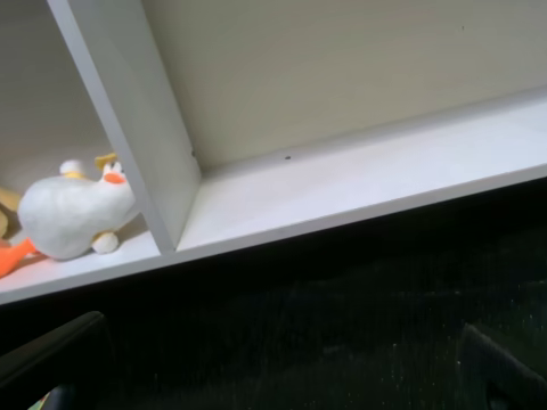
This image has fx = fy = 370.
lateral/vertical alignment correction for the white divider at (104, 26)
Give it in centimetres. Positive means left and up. (14.3, 6.2)
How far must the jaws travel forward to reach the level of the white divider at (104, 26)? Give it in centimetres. 23.3
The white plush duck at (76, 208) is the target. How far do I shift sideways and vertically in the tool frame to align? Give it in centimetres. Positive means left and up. (18.7, -7.9)
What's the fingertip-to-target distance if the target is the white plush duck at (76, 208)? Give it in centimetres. 29.0
